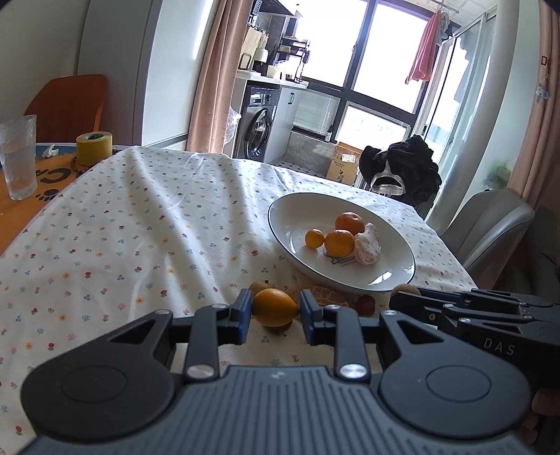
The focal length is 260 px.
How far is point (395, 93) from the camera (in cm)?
228.7
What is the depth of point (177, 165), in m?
0.474
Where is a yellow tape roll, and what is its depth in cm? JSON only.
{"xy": [94, 147], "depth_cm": 38.8}
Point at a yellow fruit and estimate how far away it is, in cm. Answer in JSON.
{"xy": [275, 308], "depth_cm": 13.9}
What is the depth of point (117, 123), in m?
0.849
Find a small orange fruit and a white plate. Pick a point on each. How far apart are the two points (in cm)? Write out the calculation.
Small orange fruit: at (350, 222), depth ≈ 35.9 cm
White plate: at (294, 214), depth ≈ 37.0 cm
Offset across the image ≈ 8.1 cm
Depth offset = 37.0 - 35.9 = 1.1 cm
Straight-line distance = √(offset across the image² + depth offset²) = √(8.1² + 1.1²) = 8.2 cm
